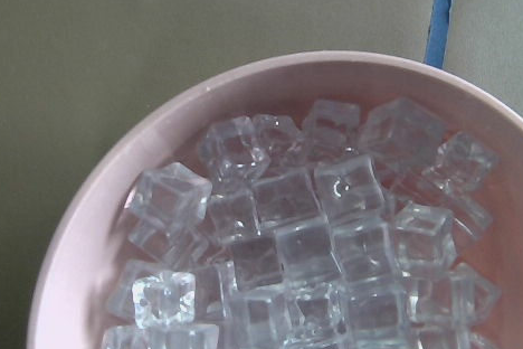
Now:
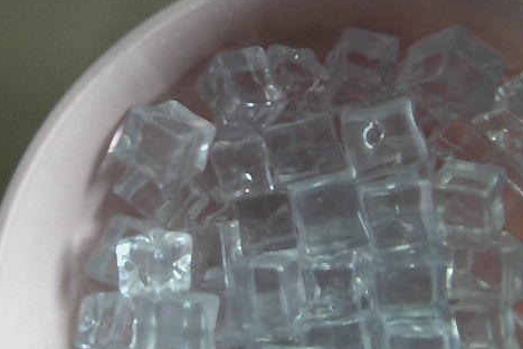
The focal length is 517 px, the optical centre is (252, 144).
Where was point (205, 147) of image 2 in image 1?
[203, 200]
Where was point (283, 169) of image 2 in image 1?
[270, 216]
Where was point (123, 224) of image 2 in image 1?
[137, 267]
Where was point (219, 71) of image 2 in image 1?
[213, 137]
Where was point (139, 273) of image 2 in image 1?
[151, 308]
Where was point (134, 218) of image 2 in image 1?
[146, 262]
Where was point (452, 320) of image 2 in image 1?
[416, 340]
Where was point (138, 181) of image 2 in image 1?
[148, 230]
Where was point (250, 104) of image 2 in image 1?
[240, 165]
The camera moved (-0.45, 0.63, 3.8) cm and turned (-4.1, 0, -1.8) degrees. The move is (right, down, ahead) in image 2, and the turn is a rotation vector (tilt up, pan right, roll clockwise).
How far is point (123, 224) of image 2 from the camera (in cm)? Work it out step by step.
In image 1: (137, 267)
Lens distortion: small
With the camera's turn undone = (137, 267) rotated by (4.1, 0, 1.8) degrees = (135, 225)
Disparity in x = 135 - 123 = 12 px
Pixels from centre = 135 - 252 = -117 px
Depth = (focal length * move right - pixels from centre * move ahead) / disparity = (517 * (-0.45) - (-117) * 3.8) / 12 = (-232.65 - (-444.6)) / 12 = 211.95 / 12 = 17.7 cm
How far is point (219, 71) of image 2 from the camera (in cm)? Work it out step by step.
In image 1: (213, 137)
Lens distortion: small
With the camera's turn undone = (213, 137) rotated by (4.1, 0, 1.8) degrees = (214, 99)
Disparity in y = 99 - 71 = 28 px
Pixels from centre = 99 - 144 = -45 px
Depth = (focal length * move down - pixels from centre * move ahead) / disparity = (517 * 0.63 - (-45) * 3.8) / 28 = (325.71 - (-171)) / 28 = 496.71 / 28 = 17.7 cm
